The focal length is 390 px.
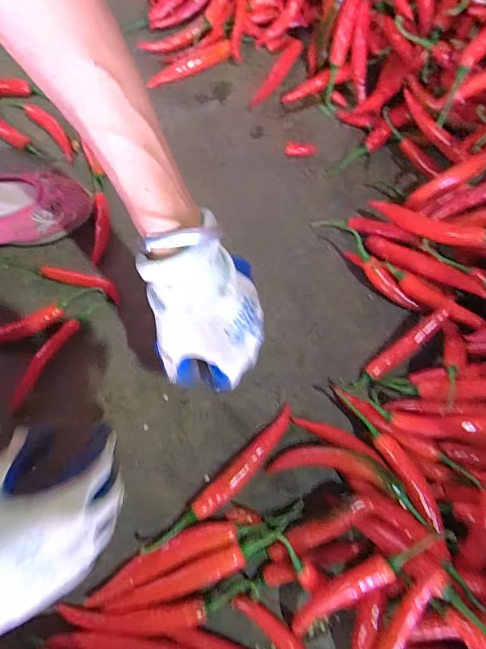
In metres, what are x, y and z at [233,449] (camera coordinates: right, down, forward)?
(-0.009, 0.125, 0.393)

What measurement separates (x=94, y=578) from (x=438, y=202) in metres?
0.52

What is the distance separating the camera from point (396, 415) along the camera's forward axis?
373mm

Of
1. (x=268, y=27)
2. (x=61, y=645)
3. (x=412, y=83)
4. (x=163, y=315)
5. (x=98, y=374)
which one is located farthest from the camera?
(x=268, y=27)

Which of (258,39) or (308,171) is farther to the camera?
(258,39)

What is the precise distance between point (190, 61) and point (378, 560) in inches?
25.74

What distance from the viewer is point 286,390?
41.9 centimetres

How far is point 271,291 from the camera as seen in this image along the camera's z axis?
462 millimetres

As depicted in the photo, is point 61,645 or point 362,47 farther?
point 362,47

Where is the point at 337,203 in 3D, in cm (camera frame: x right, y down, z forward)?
(12.1, -15.5, 50.6)

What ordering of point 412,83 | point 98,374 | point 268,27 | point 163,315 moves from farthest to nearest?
1. point 268,27
2. point 412,83
3. point 98,374
4. point 163,315

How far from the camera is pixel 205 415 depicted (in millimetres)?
410

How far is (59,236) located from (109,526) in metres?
0.35

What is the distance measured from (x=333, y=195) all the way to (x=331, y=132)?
10.2 centimetres

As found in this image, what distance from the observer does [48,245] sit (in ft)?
1.62

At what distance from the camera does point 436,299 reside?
0.42 meters

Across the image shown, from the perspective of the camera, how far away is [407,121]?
20.03 inches

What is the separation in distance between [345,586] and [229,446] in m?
0.15

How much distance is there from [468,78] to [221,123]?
0.30m

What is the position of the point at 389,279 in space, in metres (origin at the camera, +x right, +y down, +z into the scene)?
(0.165, -0.051, 0.444)

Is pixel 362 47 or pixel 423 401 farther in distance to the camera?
pixel 362 47

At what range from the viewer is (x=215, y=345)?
281mm

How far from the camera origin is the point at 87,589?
0.35 meters
